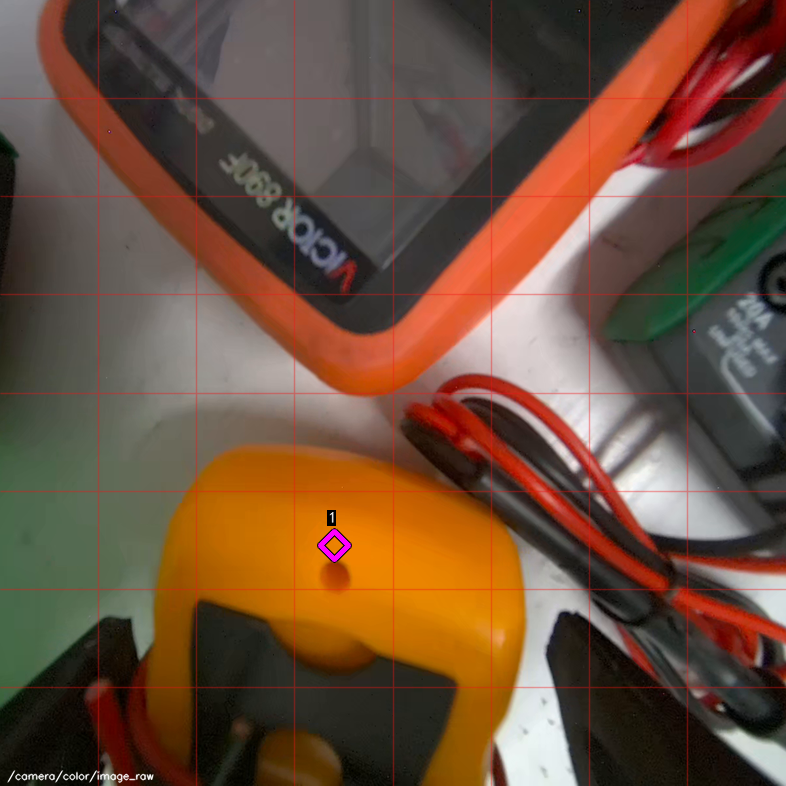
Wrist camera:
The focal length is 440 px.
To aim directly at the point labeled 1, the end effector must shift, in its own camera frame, up.
